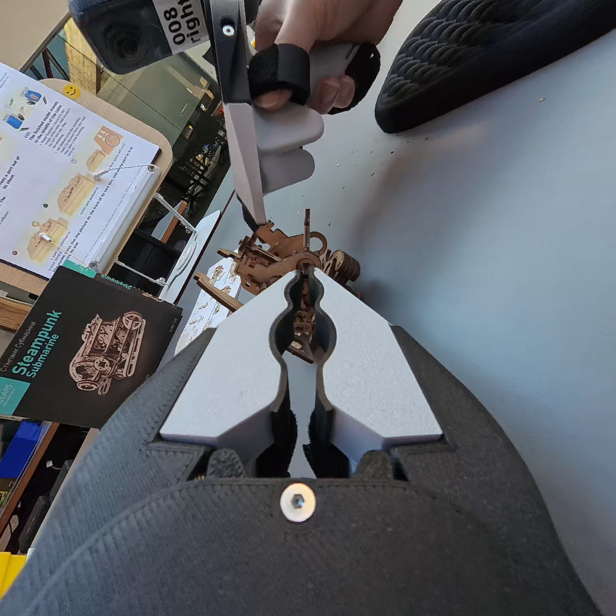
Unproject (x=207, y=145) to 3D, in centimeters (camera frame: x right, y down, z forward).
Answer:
(-170.2, -273.0, 480.9)

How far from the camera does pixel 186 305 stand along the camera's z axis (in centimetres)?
49.2

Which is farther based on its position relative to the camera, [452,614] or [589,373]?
[589,373]

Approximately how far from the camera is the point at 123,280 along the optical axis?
132.2 cm

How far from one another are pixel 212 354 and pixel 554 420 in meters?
0.11

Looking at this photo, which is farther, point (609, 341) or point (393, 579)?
point (609, 341)

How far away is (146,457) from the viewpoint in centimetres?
6.2

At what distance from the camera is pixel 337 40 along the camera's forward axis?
0.19 metres

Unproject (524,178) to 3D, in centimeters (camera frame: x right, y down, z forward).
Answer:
(10.5, -6.3, 14.1)

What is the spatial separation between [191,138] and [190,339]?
204.29 inches

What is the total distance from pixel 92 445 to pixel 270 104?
18.3cm

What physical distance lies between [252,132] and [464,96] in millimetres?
142

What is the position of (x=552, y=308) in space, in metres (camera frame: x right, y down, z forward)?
(0.092, 0.000, 0.112)

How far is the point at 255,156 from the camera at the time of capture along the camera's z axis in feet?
0.54

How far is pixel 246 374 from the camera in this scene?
0.08 meters

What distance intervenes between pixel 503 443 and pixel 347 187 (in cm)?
24.2

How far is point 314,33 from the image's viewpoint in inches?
6.59

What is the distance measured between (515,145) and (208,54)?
3.19 metres

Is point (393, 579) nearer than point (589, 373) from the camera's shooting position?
Yes

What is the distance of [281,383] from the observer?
3.03 inches

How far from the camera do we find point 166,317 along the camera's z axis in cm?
46.5
